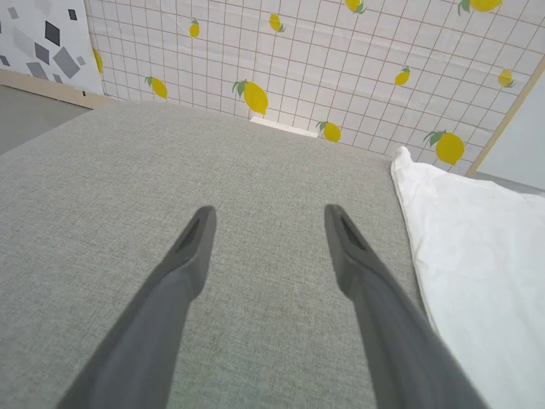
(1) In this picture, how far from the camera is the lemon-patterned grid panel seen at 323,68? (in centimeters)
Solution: Looks like 78 cm.
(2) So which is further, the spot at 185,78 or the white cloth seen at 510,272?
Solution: Farther: the spot at 185,78
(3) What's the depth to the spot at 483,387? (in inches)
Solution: Somewhere near 6 in.
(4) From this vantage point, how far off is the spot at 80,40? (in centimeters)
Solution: Around 87 cm.
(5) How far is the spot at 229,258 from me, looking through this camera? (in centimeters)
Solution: 19 cm.
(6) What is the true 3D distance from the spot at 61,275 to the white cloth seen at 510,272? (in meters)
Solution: About 0.32 m, straight-line.
